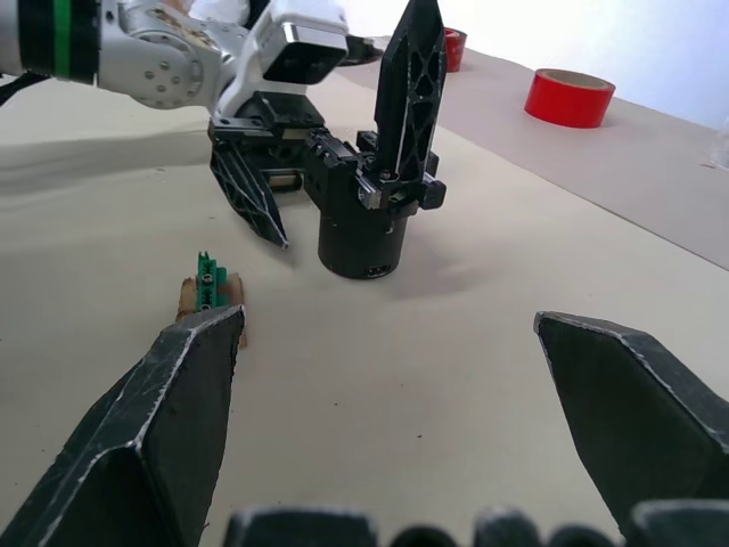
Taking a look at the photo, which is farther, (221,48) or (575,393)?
(221,48)

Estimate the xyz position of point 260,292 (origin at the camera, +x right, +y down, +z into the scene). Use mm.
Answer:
(-54, 12, 228)

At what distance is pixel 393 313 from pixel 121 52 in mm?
228

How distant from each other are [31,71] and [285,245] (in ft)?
0.620

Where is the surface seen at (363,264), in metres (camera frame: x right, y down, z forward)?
(-0.001, -0.002, 0.238)

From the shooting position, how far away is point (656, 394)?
0.066 meters

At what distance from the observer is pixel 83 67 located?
0.268m

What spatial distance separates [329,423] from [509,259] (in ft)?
0.521

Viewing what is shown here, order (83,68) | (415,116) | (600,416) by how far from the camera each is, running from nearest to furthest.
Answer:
(600,416)
(415,116)
(83,68)

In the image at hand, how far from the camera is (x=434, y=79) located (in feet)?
0.621

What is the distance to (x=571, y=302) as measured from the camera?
9.60 inches

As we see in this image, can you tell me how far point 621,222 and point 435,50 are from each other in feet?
0.742

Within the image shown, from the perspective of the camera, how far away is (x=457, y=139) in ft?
1.447

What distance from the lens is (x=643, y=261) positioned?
28.8 cm

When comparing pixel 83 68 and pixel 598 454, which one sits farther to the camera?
pixel 83 68

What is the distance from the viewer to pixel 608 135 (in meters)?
0.511

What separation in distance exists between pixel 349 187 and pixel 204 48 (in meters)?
0.159

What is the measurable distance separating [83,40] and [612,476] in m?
0.324

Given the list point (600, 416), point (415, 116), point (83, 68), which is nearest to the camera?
point (600, 416)

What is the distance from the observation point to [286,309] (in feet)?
0.721

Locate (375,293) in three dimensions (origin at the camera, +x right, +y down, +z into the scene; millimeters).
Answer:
(5, 13, 236)

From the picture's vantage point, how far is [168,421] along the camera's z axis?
0.063 meters
